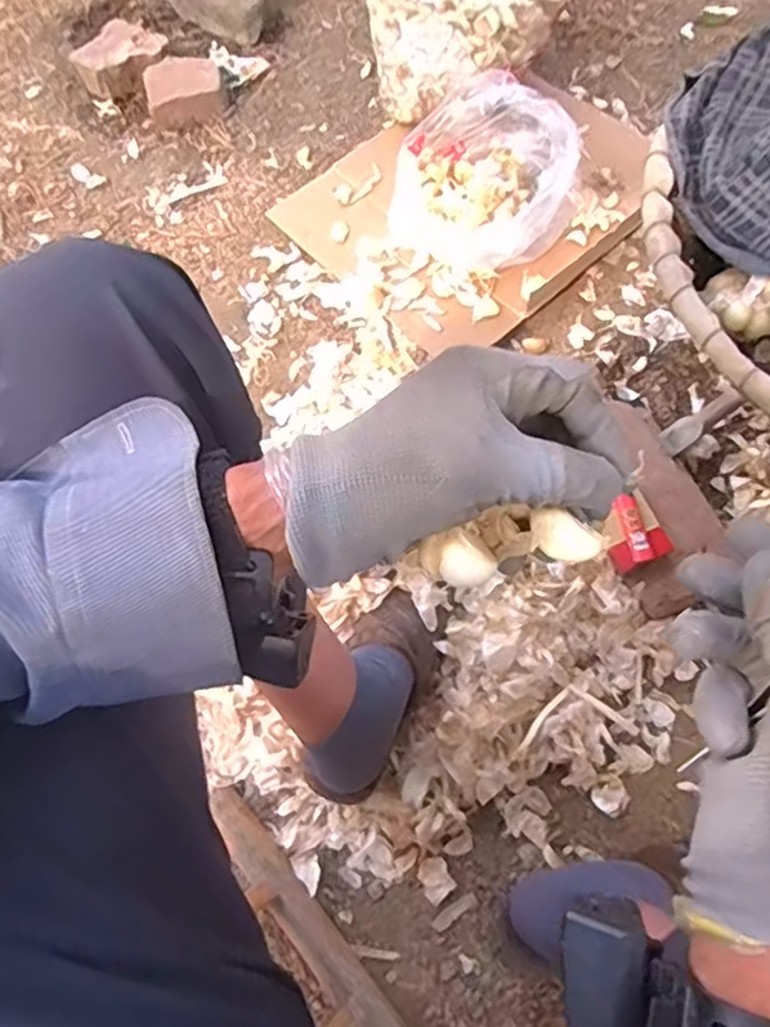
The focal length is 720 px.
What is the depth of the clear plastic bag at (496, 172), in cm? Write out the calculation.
Endpoints: (489, 71), (489, 274)
Actual size ≈ 27.7 cm
Apparent size = 274 - 71 = 203 px
Distance = focal length * actual size / apparent size = 720 * 27.7 / 203 = 98.2 cm
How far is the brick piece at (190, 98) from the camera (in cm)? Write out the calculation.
Endpoints: (145, 94), (227, 94)
Actual size ≈ 12.8 cm
Apparent size = 227 - 145 = 82 px
Distance = focal length * actual size / apparent size = 720 * 12.8 / 82 = 112.4 cm
